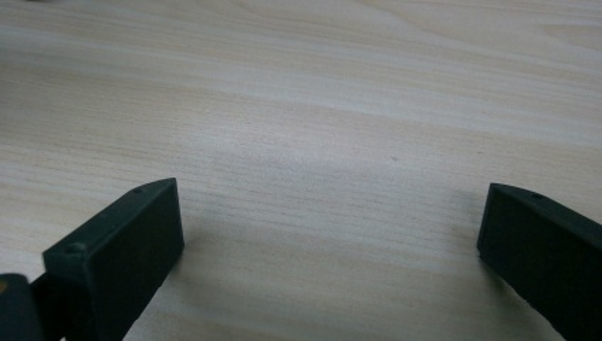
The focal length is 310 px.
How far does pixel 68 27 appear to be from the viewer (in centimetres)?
19.4

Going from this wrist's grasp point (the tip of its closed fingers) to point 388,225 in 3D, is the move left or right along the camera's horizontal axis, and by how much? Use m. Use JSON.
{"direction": "right", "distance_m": 0.030}

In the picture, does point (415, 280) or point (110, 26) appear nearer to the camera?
point (415, 280)

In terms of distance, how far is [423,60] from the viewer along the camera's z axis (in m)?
0.186

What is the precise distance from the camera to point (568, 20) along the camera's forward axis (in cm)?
20.6

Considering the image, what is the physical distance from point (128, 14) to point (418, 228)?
0.716 ft

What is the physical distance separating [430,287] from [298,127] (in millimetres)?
96

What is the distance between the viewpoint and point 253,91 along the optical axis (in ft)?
0.564

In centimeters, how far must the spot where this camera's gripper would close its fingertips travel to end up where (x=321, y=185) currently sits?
3.3

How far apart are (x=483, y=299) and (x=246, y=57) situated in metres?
0.171

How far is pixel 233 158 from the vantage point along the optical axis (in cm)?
15.2

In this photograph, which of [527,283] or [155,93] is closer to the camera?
[527,283]

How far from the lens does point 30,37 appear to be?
7.46 inches

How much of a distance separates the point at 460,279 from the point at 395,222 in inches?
1.34

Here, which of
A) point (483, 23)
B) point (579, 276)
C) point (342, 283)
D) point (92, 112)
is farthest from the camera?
point (483, 23)

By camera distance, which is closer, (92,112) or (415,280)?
(415,280)

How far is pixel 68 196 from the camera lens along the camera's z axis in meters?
0.140

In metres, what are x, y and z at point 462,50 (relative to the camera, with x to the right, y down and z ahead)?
(0.101, -0.075, 0.191)

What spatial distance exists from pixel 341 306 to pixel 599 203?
132 millimetres

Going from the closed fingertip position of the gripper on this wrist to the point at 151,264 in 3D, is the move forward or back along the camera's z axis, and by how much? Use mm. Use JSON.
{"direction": "back", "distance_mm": 33}

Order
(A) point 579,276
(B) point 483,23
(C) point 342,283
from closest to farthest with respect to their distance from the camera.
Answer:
(A) point 579,276 < (C) point 342,283 < (B) point 483,23

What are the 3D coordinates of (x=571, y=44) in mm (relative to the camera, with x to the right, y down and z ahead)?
(173, -81, 195)

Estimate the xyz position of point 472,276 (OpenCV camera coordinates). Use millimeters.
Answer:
(71, 43, 127)

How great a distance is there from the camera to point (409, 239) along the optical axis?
134mm

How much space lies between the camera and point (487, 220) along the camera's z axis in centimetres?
9.8

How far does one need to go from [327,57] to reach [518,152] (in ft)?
0.381

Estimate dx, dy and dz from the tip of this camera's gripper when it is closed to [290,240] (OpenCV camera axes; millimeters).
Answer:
(-13, 22, 21)
